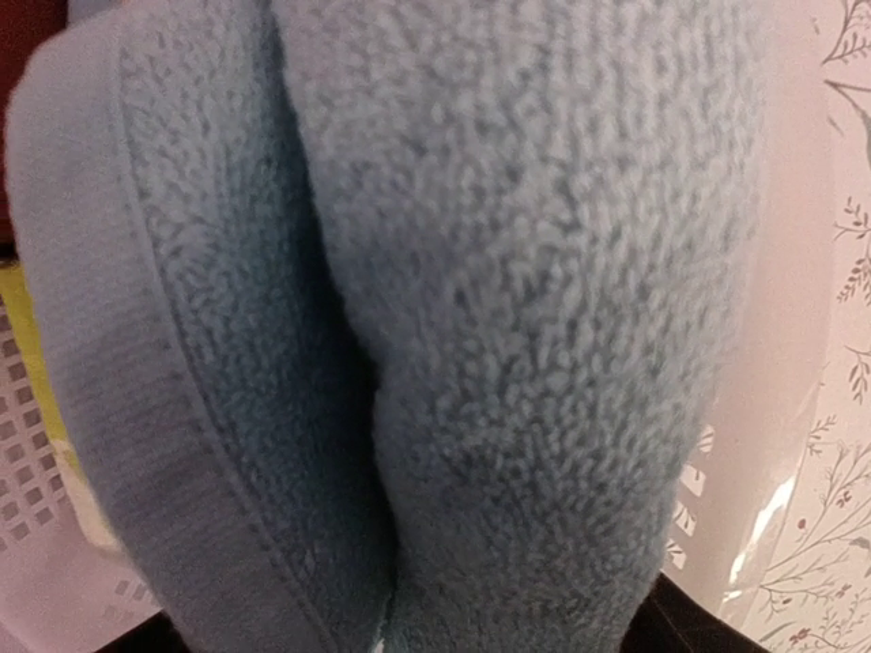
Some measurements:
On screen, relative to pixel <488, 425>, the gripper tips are lower.
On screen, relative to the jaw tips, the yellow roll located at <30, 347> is higher.
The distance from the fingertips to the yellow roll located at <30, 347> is 6.2 inches.
